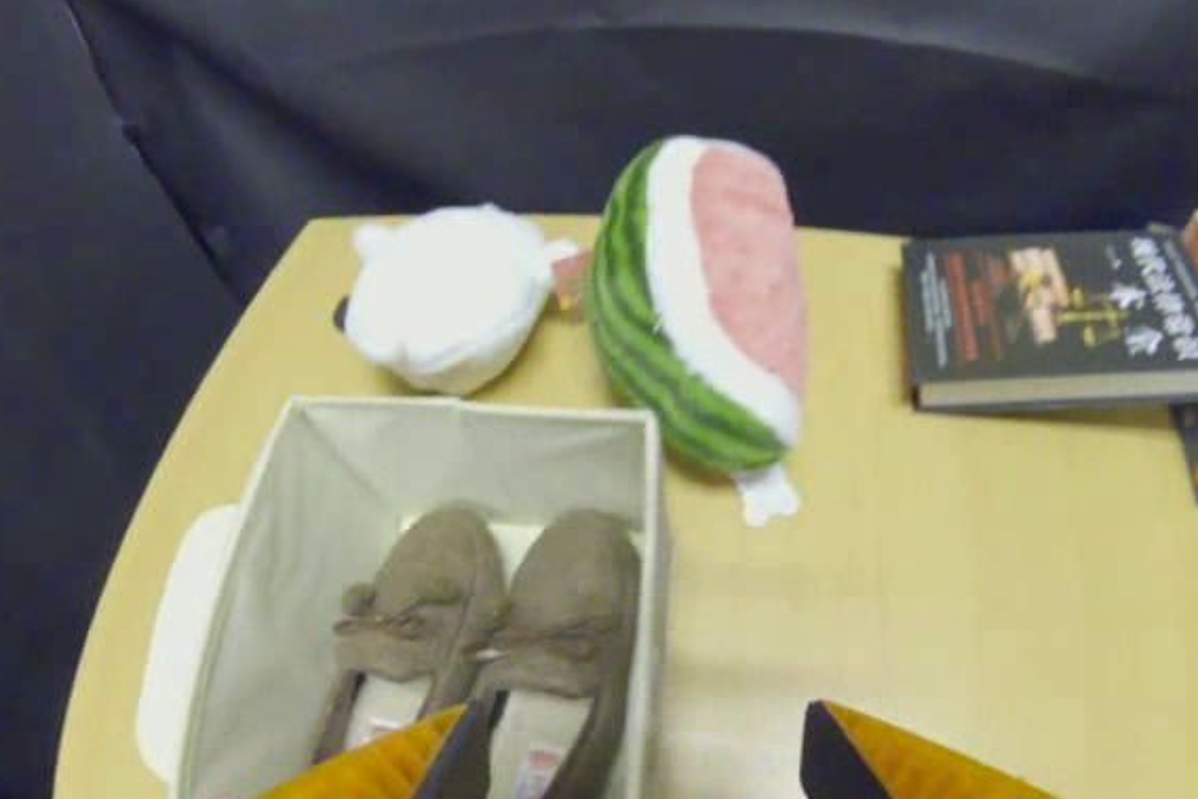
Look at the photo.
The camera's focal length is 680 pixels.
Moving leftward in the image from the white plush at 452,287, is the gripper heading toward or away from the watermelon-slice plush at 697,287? away from
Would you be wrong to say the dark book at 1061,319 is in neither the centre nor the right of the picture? yes
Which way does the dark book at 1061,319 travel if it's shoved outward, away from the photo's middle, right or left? right
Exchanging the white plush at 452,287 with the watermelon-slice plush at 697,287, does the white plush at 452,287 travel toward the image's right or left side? right
